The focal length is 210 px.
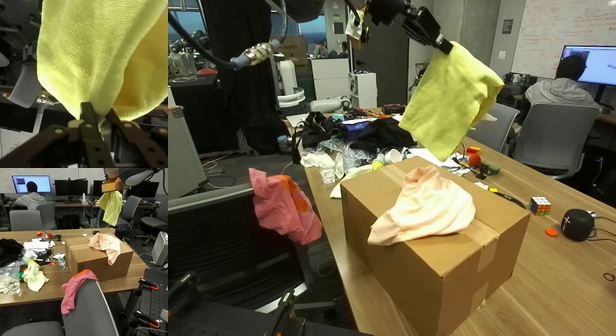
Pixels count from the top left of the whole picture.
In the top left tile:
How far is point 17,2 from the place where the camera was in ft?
7.852

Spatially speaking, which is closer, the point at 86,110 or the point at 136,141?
the point at 136,141

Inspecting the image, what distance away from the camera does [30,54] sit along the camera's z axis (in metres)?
2.238

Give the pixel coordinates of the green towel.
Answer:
[85, 46]

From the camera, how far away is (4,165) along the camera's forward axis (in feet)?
0.287

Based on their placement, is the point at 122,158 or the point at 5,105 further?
the point at 5,105

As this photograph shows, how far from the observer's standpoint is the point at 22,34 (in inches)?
121.87

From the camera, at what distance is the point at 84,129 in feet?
0.406

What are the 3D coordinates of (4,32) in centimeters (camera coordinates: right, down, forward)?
(-119.1, -77.8, 308.8)

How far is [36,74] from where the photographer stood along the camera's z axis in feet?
8.024

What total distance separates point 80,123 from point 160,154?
0.049 m

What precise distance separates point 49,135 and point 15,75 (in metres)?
4.056

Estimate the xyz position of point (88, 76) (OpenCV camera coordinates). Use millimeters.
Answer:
(3, -6, 164)

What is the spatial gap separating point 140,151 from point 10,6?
2.731 meters

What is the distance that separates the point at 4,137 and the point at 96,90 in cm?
380.6

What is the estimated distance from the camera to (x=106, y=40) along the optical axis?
0.500 feet

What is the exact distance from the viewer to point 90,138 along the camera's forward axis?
4.41 inches

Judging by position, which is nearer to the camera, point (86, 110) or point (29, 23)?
point (86, 110)
